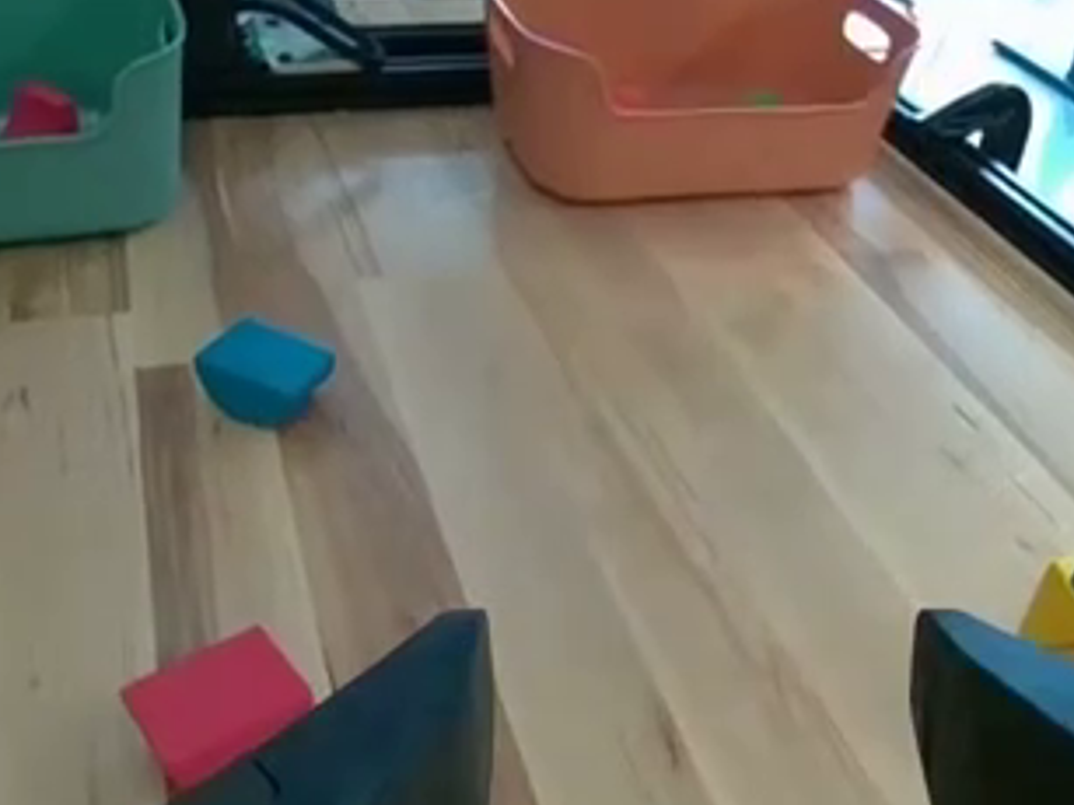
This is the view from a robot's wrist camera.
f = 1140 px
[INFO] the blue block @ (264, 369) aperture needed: 41 millimetres
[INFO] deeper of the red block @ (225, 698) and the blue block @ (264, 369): The blue block
